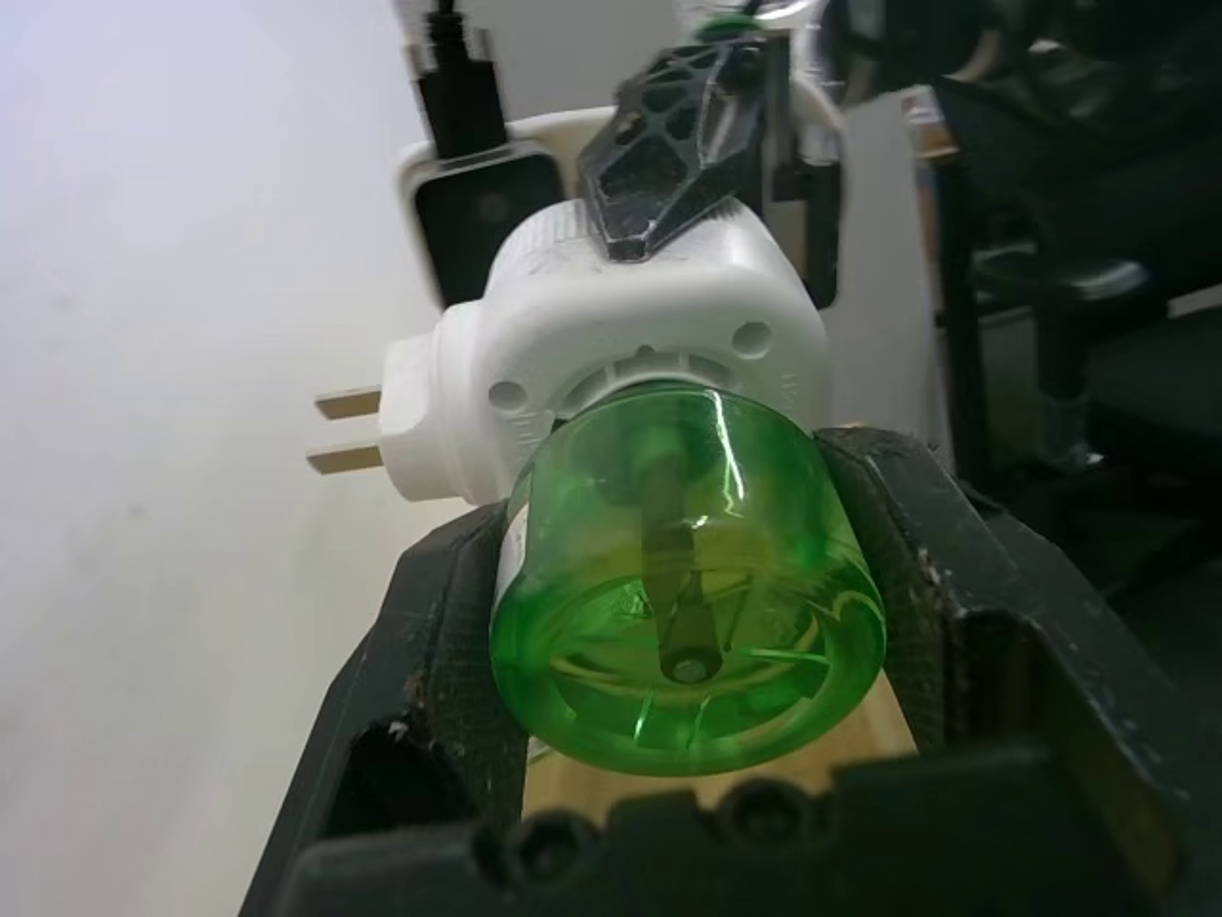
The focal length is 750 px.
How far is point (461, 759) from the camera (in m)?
0.07
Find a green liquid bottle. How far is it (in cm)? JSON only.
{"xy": [690, 612], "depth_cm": 8.3}
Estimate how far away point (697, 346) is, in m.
0.11
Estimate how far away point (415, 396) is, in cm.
12.2
